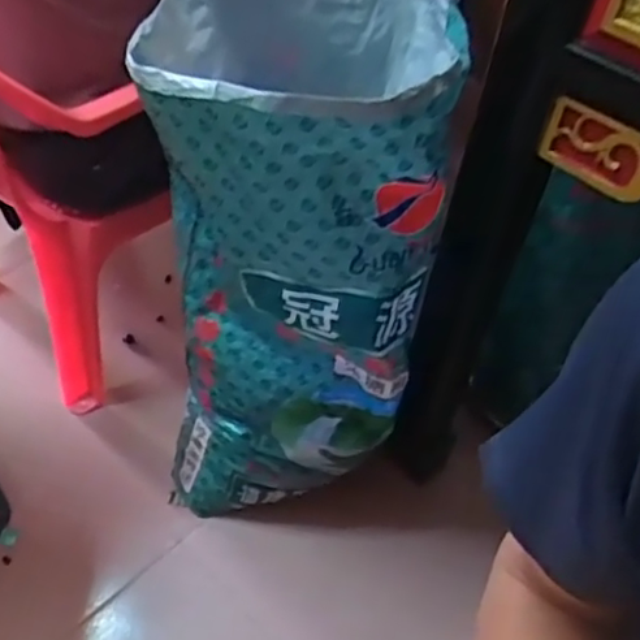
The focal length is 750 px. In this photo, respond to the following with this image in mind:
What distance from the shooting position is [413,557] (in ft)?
3.329

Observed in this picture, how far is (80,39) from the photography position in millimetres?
767

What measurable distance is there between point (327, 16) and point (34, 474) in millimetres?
797

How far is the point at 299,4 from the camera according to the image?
2.719ft

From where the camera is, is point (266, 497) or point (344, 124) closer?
point (344, 124)

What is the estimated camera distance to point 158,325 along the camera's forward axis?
124.4 cm

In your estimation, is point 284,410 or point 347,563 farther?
point 347,563

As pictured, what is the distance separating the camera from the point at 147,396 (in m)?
1.140

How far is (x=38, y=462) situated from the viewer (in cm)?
115.7

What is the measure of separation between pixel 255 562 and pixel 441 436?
31.4cm

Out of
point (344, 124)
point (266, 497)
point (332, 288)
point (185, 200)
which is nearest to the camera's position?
point (344, 124)

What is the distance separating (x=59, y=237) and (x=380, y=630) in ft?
2.219

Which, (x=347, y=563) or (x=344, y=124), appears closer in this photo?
(x=344, y=124)

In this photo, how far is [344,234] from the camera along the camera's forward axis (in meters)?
0.664

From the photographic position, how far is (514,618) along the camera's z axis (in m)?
0.402

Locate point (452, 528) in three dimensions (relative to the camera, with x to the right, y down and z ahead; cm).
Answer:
(18.0, 28.6, 101.5)

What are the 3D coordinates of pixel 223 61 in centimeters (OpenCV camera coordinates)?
(-10.2, -26.2, 79.7)

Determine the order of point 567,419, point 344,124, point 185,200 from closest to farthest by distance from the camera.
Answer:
point 567,419, point 344,124, point 185,200

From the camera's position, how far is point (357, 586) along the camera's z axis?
1.009 m

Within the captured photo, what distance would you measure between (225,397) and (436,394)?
11.26 inches

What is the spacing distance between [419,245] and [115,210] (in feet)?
1.421

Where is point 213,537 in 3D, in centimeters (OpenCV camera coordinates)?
(-14.5, 30.1, 99.5)

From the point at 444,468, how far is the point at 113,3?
27.56 inches
